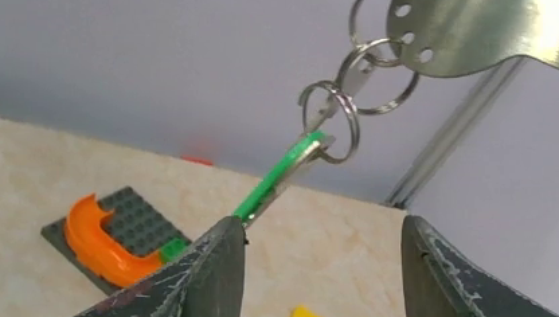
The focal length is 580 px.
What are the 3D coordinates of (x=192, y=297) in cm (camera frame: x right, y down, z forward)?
(-1.4, 2.2, 9.5)

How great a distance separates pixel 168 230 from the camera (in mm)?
680

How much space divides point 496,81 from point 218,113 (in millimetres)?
449

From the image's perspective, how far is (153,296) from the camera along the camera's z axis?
94mm

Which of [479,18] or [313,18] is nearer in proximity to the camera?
[479,18]

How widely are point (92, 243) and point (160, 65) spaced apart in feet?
0.907

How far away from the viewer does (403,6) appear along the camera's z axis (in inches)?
5.92

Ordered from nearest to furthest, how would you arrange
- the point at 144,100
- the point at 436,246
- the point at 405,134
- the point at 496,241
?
the point at 436,246 → the point at 144,100 → the point at 496,241 → the point at 405,134

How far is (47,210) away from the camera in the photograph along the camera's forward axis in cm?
64.4

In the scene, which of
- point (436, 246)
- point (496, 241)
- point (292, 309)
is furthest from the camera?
point (496, 241)

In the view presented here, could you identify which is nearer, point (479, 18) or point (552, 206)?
point (479, 18)

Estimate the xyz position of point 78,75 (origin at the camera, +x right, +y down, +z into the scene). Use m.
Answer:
(-0.254, -0.106, 0.768)

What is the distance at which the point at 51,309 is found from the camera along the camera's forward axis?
55.8 cm

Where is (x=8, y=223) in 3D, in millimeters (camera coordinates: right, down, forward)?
(-267, 65, 608)

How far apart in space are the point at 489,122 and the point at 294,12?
15.30 inches

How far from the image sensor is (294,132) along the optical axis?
91.2 cm

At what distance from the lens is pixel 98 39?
740 millimetres

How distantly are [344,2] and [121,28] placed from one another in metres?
0.290

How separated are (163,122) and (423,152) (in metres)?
0.452

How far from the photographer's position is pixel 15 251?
58.6cm

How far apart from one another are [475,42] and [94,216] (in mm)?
560

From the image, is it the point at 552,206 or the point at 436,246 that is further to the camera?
the point at 552,206

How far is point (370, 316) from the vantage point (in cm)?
76.4
